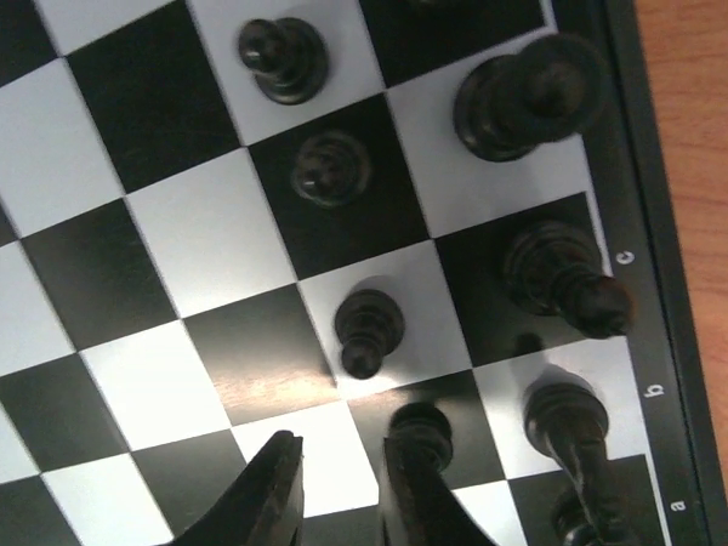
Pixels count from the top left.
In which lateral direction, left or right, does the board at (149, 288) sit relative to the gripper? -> Left.
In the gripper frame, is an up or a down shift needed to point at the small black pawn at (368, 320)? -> You'd move up.
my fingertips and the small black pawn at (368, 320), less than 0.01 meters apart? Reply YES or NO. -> NO.
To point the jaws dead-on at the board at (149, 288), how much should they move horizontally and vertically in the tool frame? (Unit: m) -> Move the gripper 0.048 meters left and 0.022 meters up.
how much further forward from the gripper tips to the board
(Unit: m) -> It's 0.032 meters.
